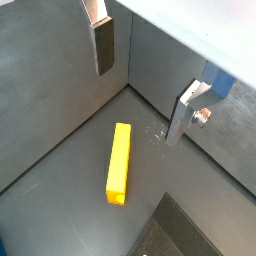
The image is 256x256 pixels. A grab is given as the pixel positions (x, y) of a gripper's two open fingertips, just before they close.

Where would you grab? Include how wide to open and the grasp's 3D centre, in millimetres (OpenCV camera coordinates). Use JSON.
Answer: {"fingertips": [[106, 163], [133, 167]], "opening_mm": 50, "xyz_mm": [-9, 50, 291]}

